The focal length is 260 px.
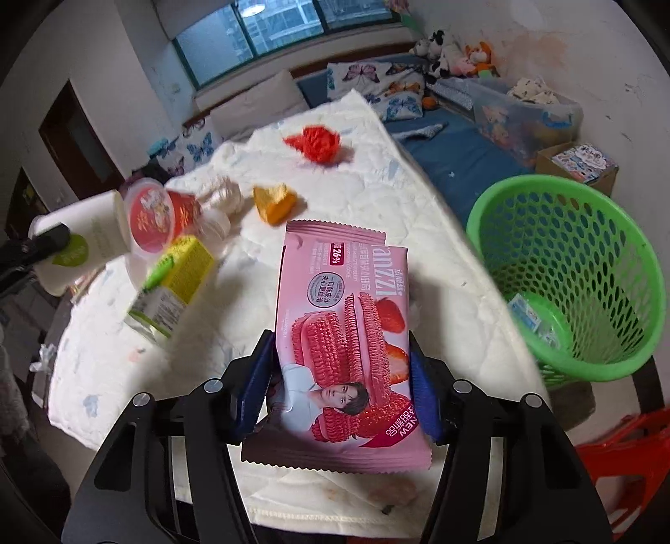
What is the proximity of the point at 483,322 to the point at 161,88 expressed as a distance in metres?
2.421

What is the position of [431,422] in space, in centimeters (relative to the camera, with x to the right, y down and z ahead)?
(3.0, 4.9, 6.9)

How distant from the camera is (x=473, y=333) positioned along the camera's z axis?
0.139 m

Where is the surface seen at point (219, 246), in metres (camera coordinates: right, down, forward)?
(-0.135, -0.028, 0.275)

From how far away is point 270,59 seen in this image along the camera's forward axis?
5.326ft

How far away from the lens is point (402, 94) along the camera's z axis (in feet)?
3.887

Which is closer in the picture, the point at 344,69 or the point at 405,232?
the point at 405,232

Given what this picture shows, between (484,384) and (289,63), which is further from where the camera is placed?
(289,63)

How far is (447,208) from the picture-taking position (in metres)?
0.222

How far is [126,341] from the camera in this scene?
0.769 feet

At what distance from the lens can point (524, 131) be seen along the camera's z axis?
0.582 m

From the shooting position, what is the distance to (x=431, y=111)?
3.894 ft

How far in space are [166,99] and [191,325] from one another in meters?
2.235

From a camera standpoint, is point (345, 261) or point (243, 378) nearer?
point (243, 378)

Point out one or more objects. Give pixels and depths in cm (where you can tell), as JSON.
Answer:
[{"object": "yellow-green carton", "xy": [172, 289], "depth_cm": 20.3}, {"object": "orange peel", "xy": [274, 201], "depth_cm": 27.0}, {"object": "red-lidded cup", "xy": [153, 218], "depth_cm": 26.4}, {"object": "green mesh basket", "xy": [586, 260]}, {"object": "pink biscuit wrapper", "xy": [339, 301], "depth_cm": 11.1}, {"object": "red stool", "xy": [620, 452]}]

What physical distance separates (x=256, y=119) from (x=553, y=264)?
1.626 metres

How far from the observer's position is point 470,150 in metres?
0.805

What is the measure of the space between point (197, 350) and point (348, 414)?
0.543 ft
